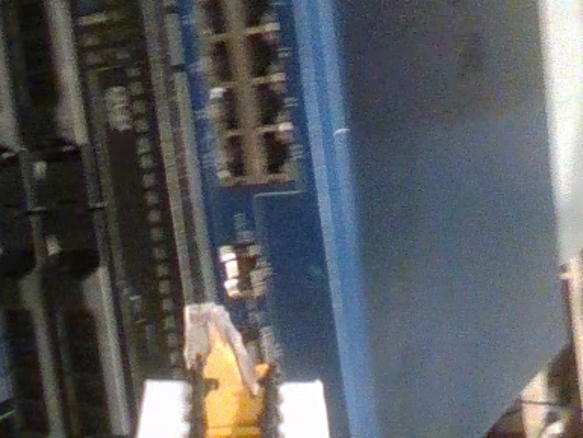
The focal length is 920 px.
Q1. quick check: the point at (x=464, y=305) or the point at (x=124, y=376) closer to cam?
A1. point at (x=124, y=376)

Q2. How far away from the viewer does the point at (x=414, y=65) sit in centimetres? Digits only.
A2. 31.5

Q3. Camera distance of the point at (x=544, y=137) in centimetres? Digits only.
A3. 44.3

Q4. What's the range from the camera to the point at (x=333, y=376) in centimetres? Digits only.
A4. 26.9

Q5. Estimate depth: the point at (x=371, y=226). Measure in centimetres. Digits only.
A5. 28.3

